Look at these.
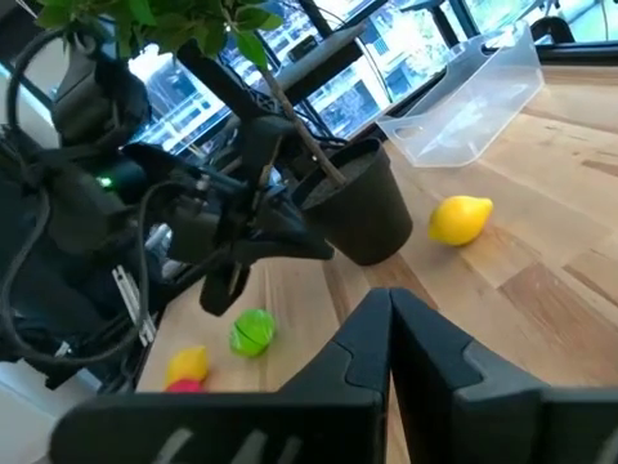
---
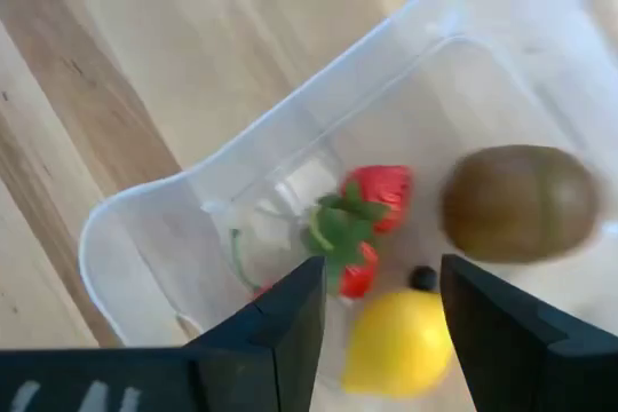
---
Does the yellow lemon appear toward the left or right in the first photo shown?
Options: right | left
right
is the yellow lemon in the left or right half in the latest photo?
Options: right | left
right
